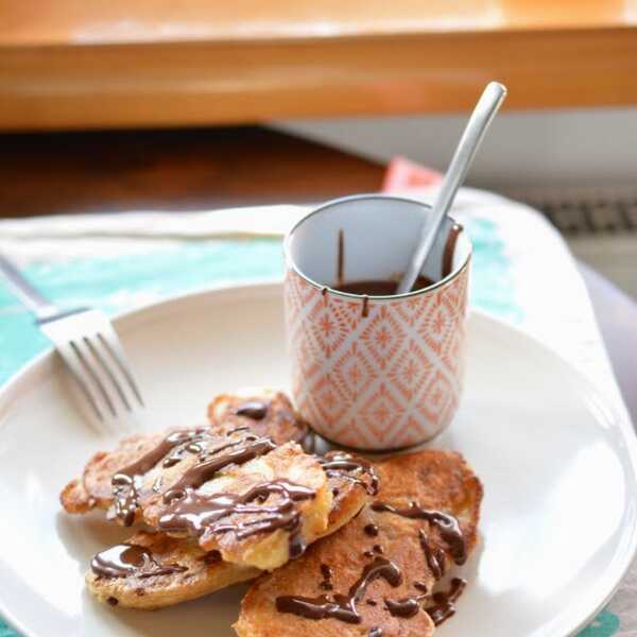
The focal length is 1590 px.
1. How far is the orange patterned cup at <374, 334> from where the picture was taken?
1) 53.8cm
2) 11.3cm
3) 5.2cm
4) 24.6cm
1
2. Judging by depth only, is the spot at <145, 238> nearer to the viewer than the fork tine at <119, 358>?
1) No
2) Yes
1
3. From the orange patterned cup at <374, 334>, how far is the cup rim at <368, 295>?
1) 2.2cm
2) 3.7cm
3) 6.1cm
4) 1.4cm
2
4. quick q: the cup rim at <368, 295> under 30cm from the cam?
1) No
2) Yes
1
